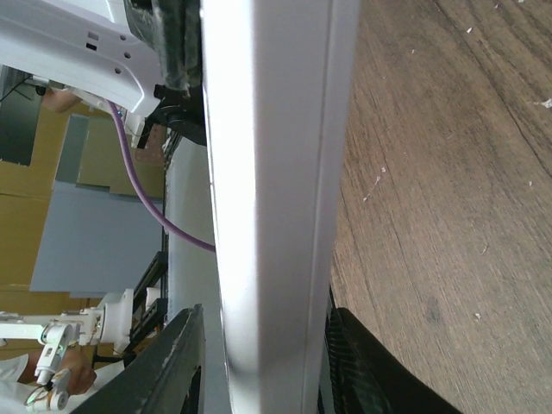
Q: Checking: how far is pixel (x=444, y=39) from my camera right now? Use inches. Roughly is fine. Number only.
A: 9
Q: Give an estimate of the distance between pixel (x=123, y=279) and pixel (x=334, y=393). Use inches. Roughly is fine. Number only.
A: 131
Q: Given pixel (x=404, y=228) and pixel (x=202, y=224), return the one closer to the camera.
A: pixel (x=404, y=228)
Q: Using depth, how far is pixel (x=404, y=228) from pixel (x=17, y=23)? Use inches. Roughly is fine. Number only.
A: 13
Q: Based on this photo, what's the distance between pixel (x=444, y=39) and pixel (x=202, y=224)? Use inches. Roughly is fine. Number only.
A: 19
